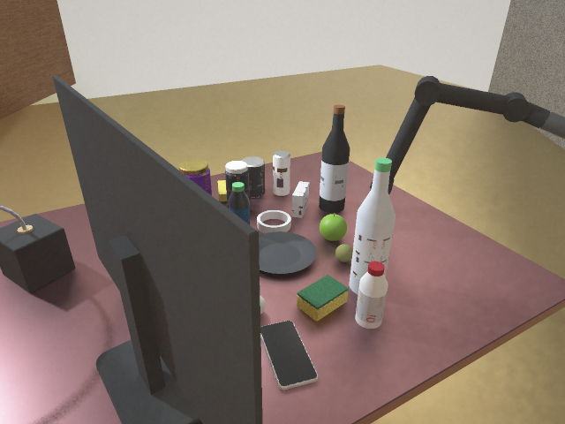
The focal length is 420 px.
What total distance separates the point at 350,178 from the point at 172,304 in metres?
1.010

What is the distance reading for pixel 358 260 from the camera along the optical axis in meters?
0.875

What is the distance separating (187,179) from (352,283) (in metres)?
0.630

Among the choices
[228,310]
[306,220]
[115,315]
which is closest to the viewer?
[228,310]

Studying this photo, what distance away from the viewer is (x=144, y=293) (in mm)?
593

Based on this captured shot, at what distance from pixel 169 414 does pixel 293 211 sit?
2.151 feet

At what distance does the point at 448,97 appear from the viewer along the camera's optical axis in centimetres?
95.7

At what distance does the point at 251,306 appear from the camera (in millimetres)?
321

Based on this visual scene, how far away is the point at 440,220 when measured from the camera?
3.910ft

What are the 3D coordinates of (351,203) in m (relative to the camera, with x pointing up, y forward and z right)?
(0.025, 1.272, 0.209)

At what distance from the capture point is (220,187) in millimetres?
1281

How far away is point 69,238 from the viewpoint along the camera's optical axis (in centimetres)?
109.5

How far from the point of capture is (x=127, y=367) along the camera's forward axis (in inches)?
28.75

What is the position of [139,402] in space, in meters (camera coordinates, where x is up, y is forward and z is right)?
(-0.303, 0.671, -0.227)

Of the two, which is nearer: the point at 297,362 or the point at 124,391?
the point at 124,391

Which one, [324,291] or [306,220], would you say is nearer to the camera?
[324,291]

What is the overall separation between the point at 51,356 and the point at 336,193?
78.0 centimetres
